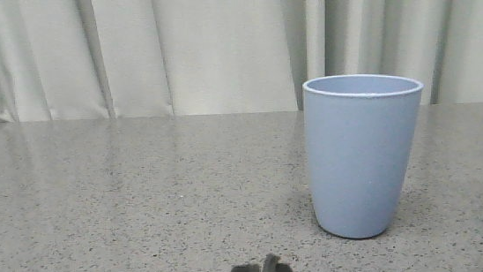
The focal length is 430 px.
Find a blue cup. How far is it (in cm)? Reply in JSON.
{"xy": [360, 117], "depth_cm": 26.0}
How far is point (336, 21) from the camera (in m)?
0.665
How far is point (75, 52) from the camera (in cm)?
61.6
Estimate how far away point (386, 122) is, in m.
0.261
